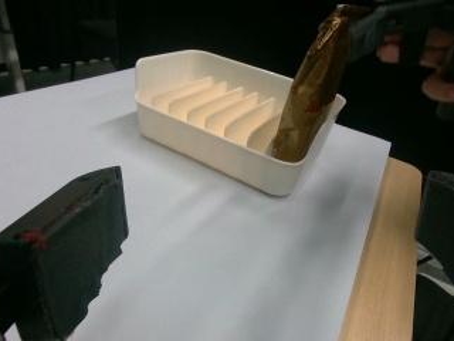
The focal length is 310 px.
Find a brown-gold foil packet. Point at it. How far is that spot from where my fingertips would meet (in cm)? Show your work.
Where the fingertips would meet: at (268, 191), depth ≈ 11.4 cm
Brown-gold foil packet: at (317, 81), depth ≈ 28.4 cm
Ahead = object depth − fingertip depth = 28.4 − 11.4 = 17.0 cm
Right of the fingertips ≈ 5.9 cm
Down from the fingertips ≈ -9.0 cm
Straight-line distance = √(ahead² + right² + down²) = √(17.0² + 5.9² + (-9.0)²) = 20.1 cm
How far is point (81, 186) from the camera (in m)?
0.071
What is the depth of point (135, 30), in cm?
138.5
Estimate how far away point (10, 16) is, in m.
1.896
